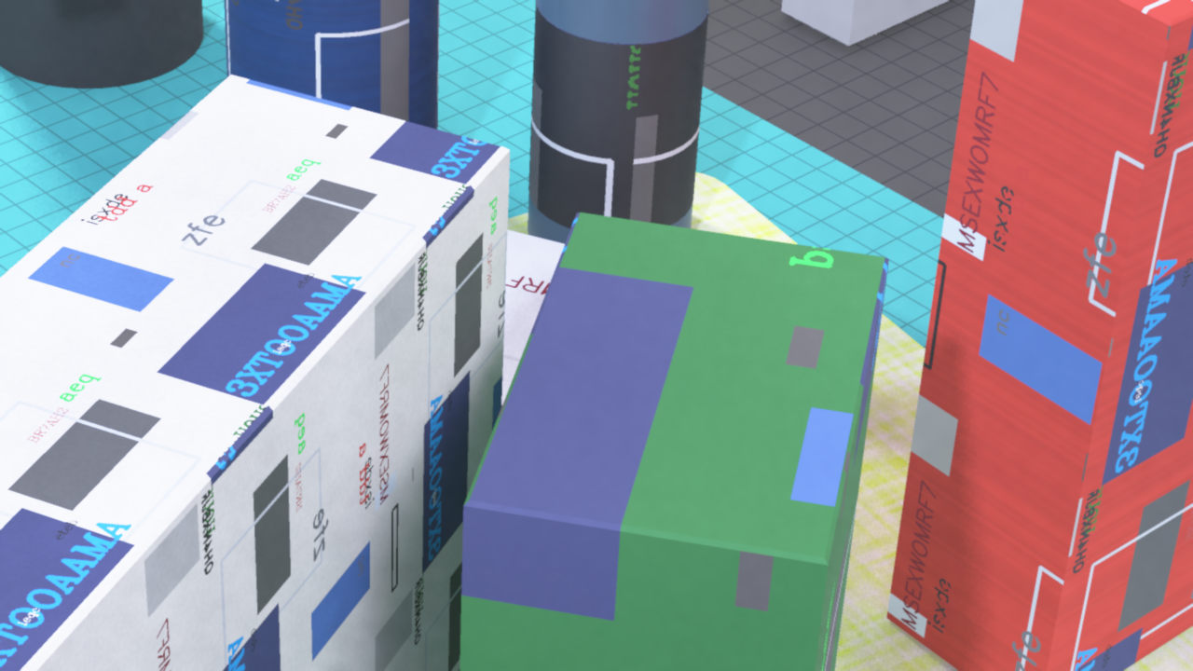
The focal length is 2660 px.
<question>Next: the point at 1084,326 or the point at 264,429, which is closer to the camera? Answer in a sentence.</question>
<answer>Measured from the camera, the closer of the point at 1084,326 and the point at 264,429 is the point at 264,429.</answer>
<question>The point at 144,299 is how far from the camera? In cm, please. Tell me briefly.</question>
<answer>The point at 144,299 is at a depth of 43.5 centimeters.</answer>
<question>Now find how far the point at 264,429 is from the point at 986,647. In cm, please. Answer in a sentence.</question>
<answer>From the point at 986,647 to the point at 264,429 it is 30.7 centimeters.</answer>
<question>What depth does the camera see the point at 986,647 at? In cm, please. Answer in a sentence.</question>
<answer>The photo places the point at 986,647 at a depth of 67.2 centimeters.</answer>
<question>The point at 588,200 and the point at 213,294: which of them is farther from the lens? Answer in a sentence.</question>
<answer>Comparing the point at 588,200 with the point at 213,294, the object at greater depth is the point at 588,200.</answer>
